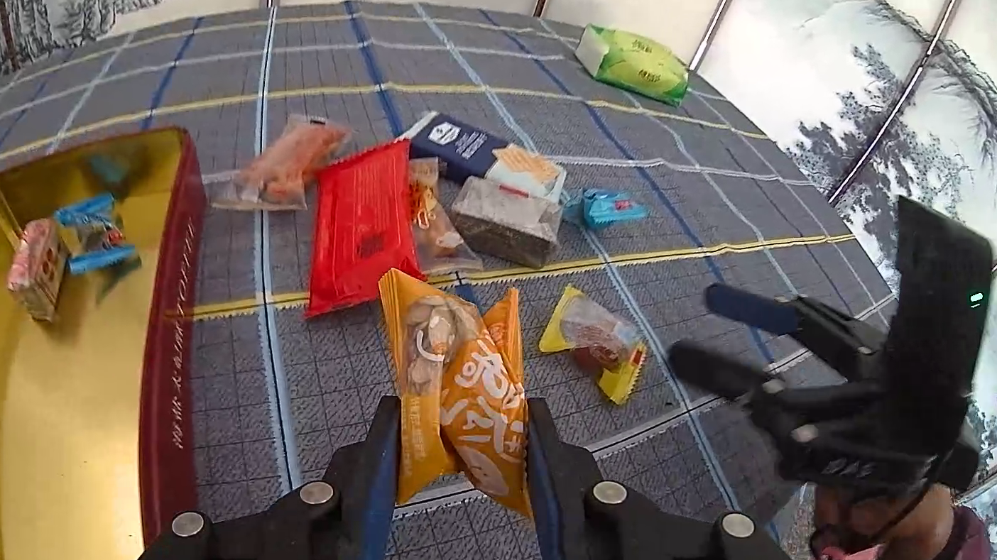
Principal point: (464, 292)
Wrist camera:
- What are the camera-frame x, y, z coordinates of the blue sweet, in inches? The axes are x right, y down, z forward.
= (3.6, -2.3, 10.4)
